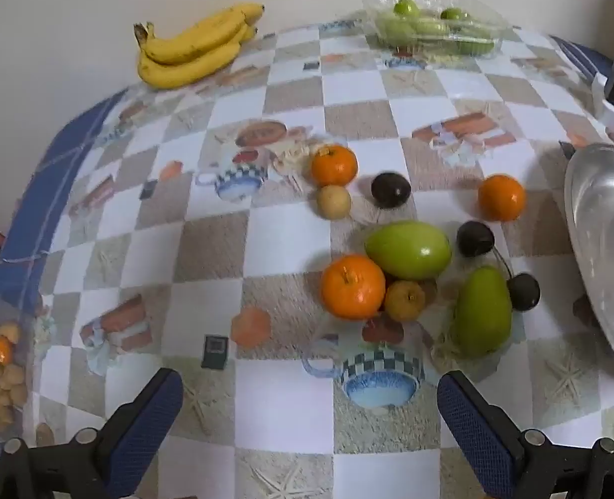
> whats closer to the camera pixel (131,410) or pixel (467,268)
pixel (131,410)
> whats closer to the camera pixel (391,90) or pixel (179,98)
pixel (391,90)
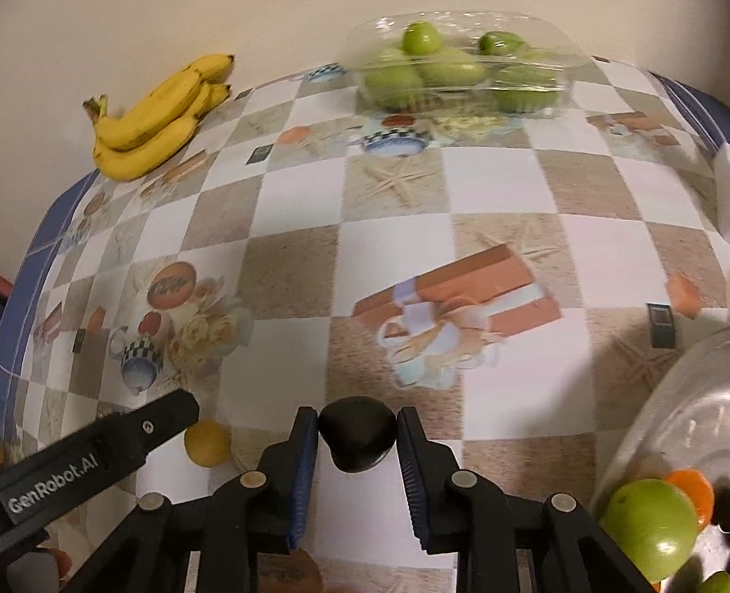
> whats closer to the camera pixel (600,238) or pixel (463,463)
pixel (463,463)
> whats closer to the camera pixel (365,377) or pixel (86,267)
pixel (365,377)
